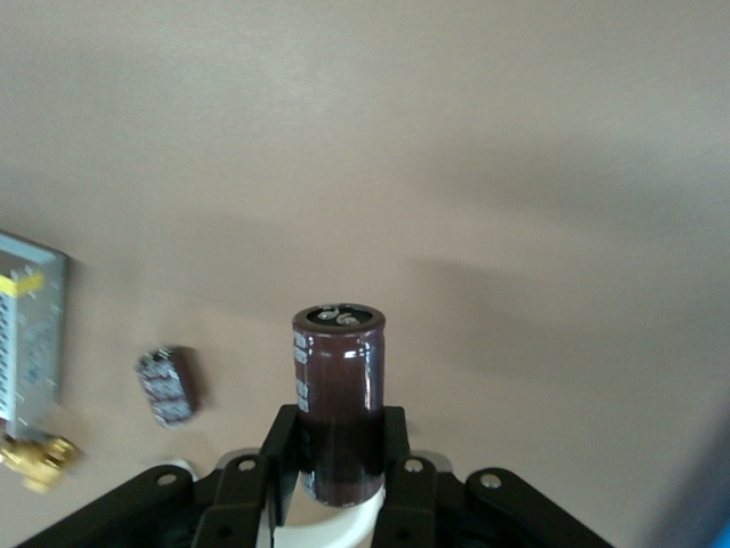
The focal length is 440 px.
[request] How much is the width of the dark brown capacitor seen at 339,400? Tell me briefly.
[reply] I'd say 2.9 centimetres.
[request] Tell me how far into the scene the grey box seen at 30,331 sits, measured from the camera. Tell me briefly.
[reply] Roughly 28.8 centimetres from the viewpoint.
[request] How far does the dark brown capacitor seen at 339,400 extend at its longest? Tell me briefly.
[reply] That's around 7.0 centimetres.
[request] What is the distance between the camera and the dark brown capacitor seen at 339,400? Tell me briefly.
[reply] About 14.2 centimetres from the camera.
